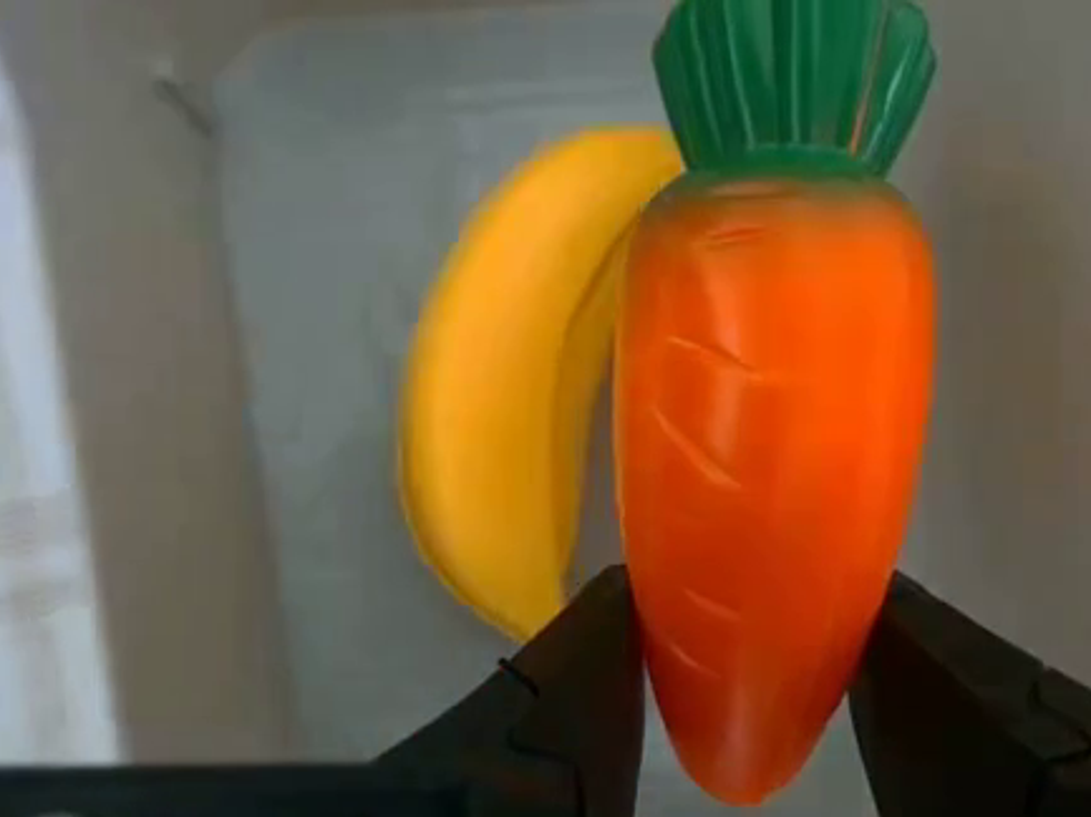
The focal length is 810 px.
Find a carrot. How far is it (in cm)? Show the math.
Pixel: (774, 356)
Edge pixels: (615, 394), (927, 406)
Size in pixels = sqrt((927 - 615)^2 + (406 - 394)^2) = 312 px
Real size: about 3.3 cm
Distance = focal length * real size / size in pixels = 810 * 3.3 / 312 = 8.6 cm
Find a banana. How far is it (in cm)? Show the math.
Pixel: (522, 303)
Edge pixels: (454, 593), (579, 135)
Size in pixels = sqrt((579 - 454)^2 + (593 - 135)^2) = 475 px
Real size: about 8.8 cm
Distance = focal length * real size / size in pixels = 810 * 8.8 / 475 = 15.0 cm
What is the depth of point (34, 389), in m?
0.144
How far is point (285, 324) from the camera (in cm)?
16.6
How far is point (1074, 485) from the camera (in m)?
0.194
